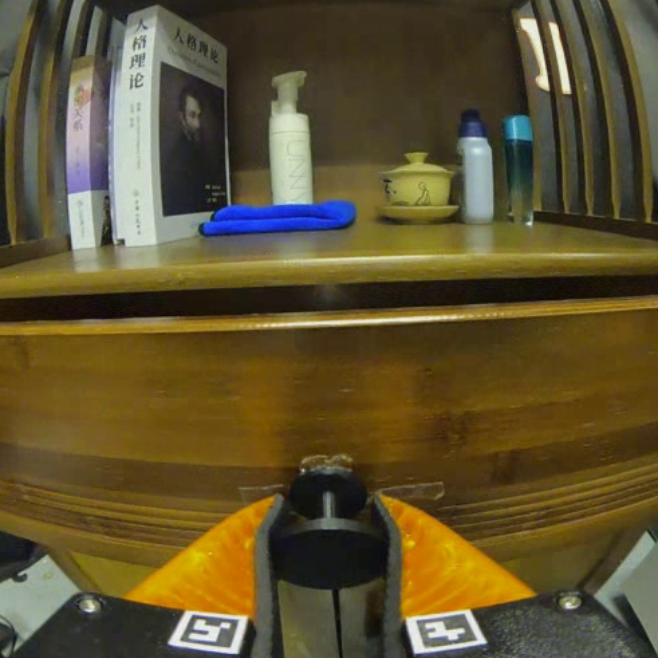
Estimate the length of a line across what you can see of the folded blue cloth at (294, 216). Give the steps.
Real size ~ 14.1 cm
Endpoints: (207, 221), (356, 214)
Apparent size = sqrt((356 - 207)**2 + (221 - 214)**2) = 149 px
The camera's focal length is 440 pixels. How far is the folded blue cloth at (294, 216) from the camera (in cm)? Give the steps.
Distance from the camera = focal length * real size / apparent size = 440 * 14.1 / 149 = 41.6 cm
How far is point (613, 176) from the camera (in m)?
0.324
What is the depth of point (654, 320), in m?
0.134
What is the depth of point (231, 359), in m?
0.139
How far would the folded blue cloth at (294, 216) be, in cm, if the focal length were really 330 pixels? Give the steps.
Distance from the camera = focal length * real size / apparent size = 330 * 14.1 / 149 = 31.2 cm
